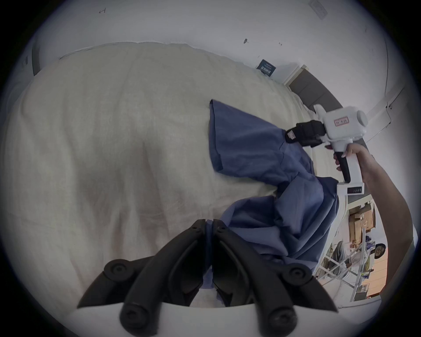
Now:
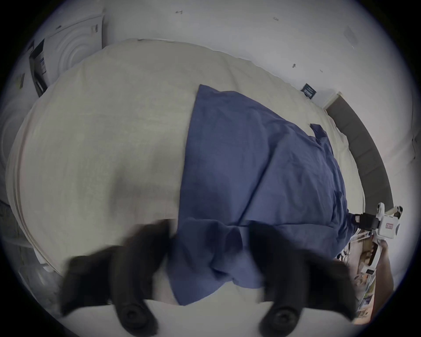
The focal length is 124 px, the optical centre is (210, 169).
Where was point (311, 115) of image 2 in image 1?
[270, 97]
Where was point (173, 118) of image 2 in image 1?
out of view
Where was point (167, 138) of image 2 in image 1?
out of view
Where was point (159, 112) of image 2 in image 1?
out of view
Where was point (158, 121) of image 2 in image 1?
out of view
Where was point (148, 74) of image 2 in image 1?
out of view
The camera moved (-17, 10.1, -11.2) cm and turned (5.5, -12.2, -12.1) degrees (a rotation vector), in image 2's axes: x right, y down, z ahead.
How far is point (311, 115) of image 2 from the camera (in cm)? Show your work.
Match in image 1: (270, 97)
Lens distortion: too large to triangulate
Estimated depth ~ 50.0 cm
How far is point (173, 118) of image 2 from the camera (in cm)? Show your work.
Match in image 1: out of view, so can't triangulate
Estimated depth ~ 19.6 cm
